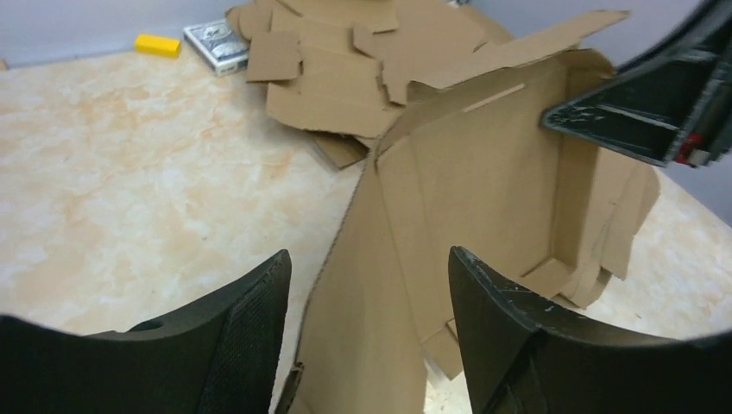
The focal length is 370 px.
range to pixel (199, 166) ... 0.404 meters.
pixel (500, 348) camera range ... 0.087 meters.
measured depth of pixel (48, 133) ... 0.385 meters.
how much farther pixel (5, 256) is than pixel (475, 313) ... 0.201 meters.
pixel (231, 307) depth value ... 0.085 meters.
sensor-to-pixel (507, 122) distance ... 0.243 meters.
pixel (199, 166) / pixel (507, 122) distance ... 0.320 meters.
